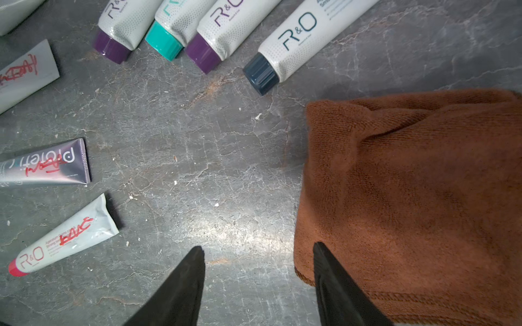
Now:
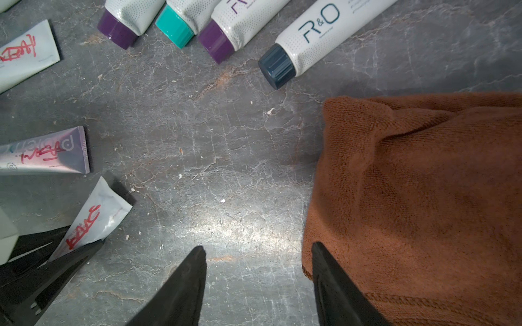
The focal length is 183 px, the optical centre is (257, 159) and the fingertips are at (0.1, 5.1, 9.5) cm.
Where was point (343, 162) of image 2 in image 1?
[324, 163]
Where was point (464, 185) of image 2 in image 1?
[443, 181]
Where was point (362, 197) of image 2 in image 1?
[346, 196]
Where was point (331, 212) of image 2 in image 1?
[316, 213]
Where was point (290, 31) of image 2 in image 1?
[270, 40]
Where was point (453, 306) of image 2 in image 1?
[440, 301]
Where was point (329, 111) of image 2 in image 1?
[310, 115]
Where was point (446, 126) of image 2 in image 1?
[421, 124]
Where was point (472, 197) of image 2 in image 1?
[452, 192]
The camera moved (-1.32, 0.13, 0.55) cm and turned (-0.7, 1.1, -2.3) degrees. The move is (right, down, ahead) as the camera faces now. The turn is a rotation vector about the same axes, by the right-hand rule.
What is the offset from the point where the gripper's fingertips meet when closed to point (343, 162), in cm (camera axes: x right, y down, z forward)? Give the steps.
In image 1: (324, 163)
Lens distortion: small
Corrected for the turn = (324, 163) rotated by (0.7, -1.1, 2.3) degrees = (320, 163)
Parallax in x = 320 − 343 = -23 px
Pixels from centre = 320 − 257 = 63 px
Depth = (focal length × move right − pixels from centre × move ahead) / parallax = (183 × (-1.32) − 63 × 0.55) / (-23) = (-241.56 − 34.65) / (-23) = -276.21 / (-23) = 12.0 cm
Right of the camera = (x − centre x) × depth / focal length = (343 − 257) × 12.0 / 183 = 5.6 cm
Down from the camera = (y − centre y) × depth / focal length = (162 − 159) × 12.0 / 183 = 0.2 cm
From the fingertips = (right, down, depth) − fingertips = (5.6, 0.2, 12.0) − (0.1, 5.1, 9.5) = (5.5, -4.9, 2.5) cm
Between the fingers? no
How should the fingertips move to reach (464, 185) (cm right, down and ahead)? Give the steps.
In image 1: (443, 181)
Lens distortion: small
Corrected for the turn = (443, 181) rotated by (0.7, -1.1, 2.3) degrees = (435, 186)
Parallax in x = 435 − 464 = -29 px
Pixels from centre = 435 − 257 = 178 px
Depth = (focal length × move right − pixels from centre × move ahead) / parallax = (183 × (-1.32) − 178 × 0.55) / (-29) = (-241.56 − 97.9) / (-29) = -339.46 / (-29) = 11.7 cm
Right of the camera = (x − centre x) × depth / focal length = (464 − 257) × 11.7 / 183 = 13.2 cm
Down from the camera = (y − centre y) × depth / focal length = (185 − 159) × 11.7 / 183 = 1.7 cm
From the fingertips = (right, down, depth) − fingertips = (13.2, 1.7, 11.7) − (0.1, 5.1, 9.5) = (13.1, -3.4, 2.2) cm
Between the fingers? no
